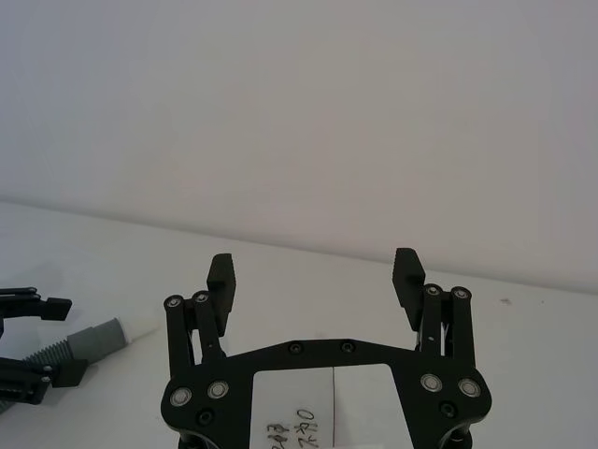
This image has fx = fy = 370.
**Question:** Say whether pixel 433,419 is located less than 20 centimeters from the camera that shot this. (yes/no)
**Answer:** yes

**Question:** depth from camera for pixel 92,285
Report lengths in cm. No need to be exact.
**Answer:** Its depth is about 35 centimeters.

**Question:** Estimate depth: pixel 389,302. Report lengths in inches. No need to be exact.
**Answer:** Roughly 14 inches.

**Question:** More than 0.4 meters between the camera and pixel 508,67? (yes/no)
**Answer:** no

